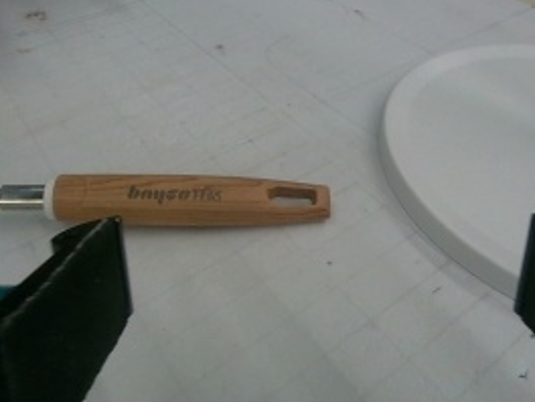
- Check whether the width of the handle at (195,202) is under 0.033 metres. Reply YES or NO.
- YES.
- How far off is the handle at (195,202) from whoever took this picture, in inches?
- About 7.4 inches.
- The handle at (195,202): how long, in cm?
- About 11.9 centimetres.
